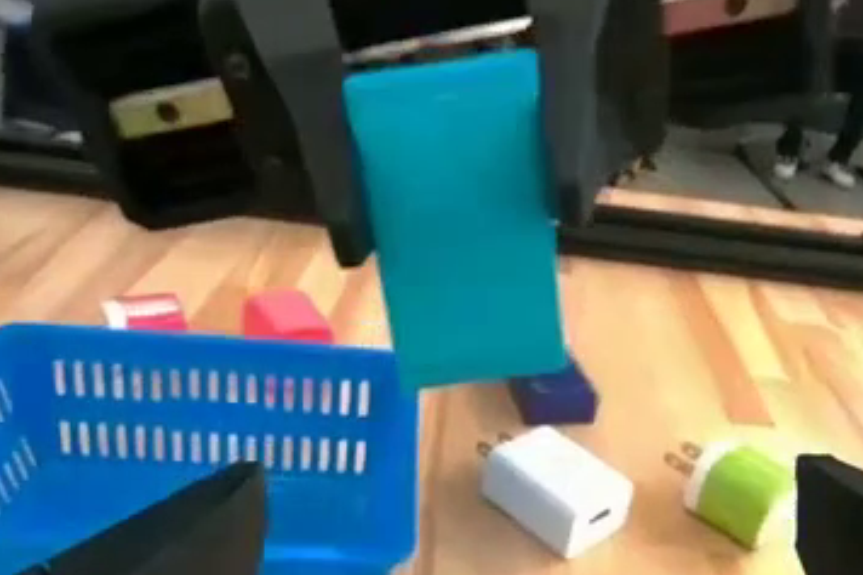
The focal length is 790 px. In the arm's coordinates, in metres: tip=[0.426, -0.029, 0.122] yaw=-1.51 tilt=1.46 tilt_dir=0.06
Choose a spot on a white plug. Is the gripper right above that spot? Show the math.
White plug: at (551, 484)
Spot straight below the gripper: below the picture
Error right in the picture ≈ 0.026 m
Error up in the picture ≈ 0.155 m
Picture right, in the arm's axes = (cos(yaw), sin(yaw)) = (cos(-1.51), sin(-1.51)) = (0.061, -0.998)
Picture up, in the arm's axes = (-sin(yaw), cos(yaw)) = (0.998, 0.061)
Move = error right * picture right + error up * picture up = 0.026 * (0.061, -0.998) + 0.155 * (0.998, 0.061) = (0.156, -0.016) m
Target = tip + move = (0.426, -0.029) + (0.156, -0.016) = (0.582, -0.045) m
Length of the move = sqrt(0.156^2 + (-0.016)^2) = 0.157 m
Lined up (within 0.02 m)? 0.157 >= 0.02, so no
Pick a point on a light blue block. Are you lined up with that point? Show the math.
Light blue block: at (447, 117)
Spot straight below the gripper: below the picture
Error right in the picture ≈ -0.019 m
Error up in the picture ≈ 0.054 m
Picture right, in the arm's axes = (cos(yaw), sin(yaw)) = (cos(-1.51), sin(-1.51)) = (0.061, -0.998)
Picture up, in the arm's axes = (-sin(yaw), cos(yaw)) = (0.998, 0.061)
Move = error right * picture right + error up * picture up = -0.019 * (0.061, -0.998) + 0.054 * (0.998, 0.061) = (0.053, 0.022) m
Target = tip + move = (0.426, -0.029) + (0.053, 0.022) = (0.479, -0.007) m
Length of the move = sqrt(0.053^2 + 0.022^2) = 0.057 m
Lined up (within 0.02 m)? 0.057 >= 0.02, so no
